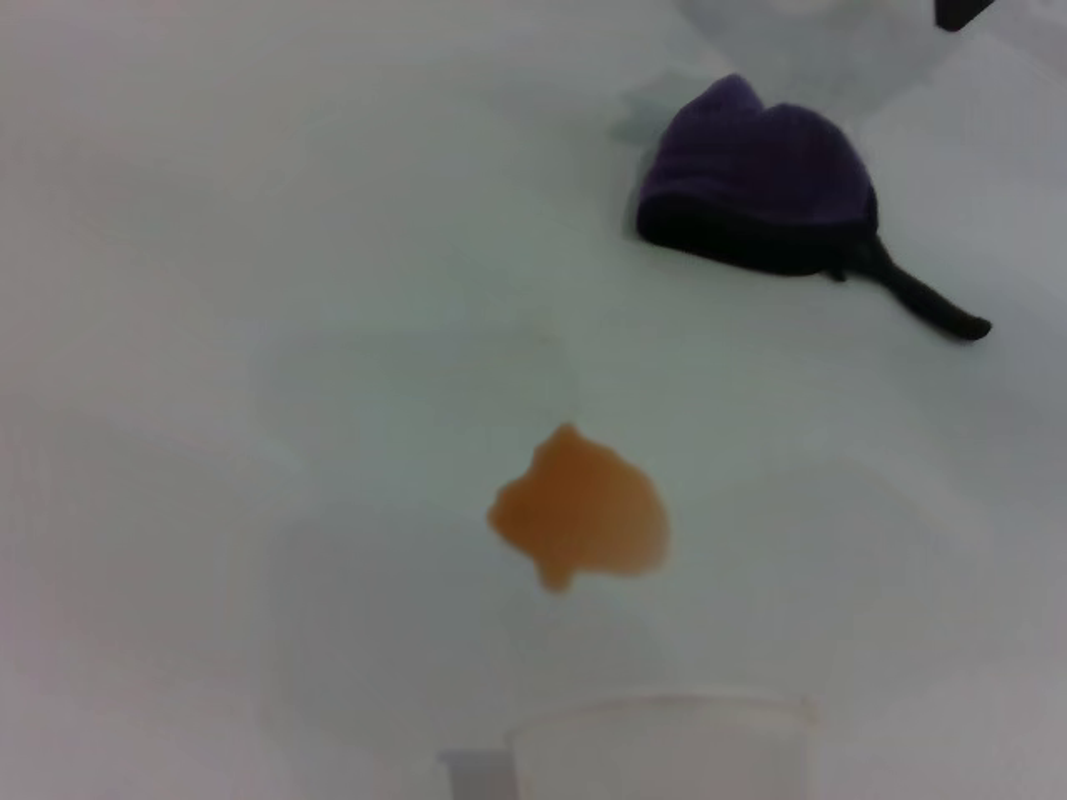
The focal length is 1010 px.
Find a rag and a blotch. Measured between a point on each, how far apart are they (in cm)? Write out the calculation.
Rag: at (759, 172), depth ~ 38.9 cm
Blotch: at (579, 509), depth ~ 31.1 cm
Offset across the image ~ 14.1 cm
Depth offset = 38.9 - 31.1 = 7.8 cm
Straight-line distance = sqrt(offset across the image**2 + depth offset**2) = sqrt(14.1**2 + 7.8**2) = 16.1 cm
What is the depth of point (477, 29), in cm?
45.0
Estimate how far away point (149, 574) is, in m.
0.269
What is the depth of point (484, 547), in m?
0.295
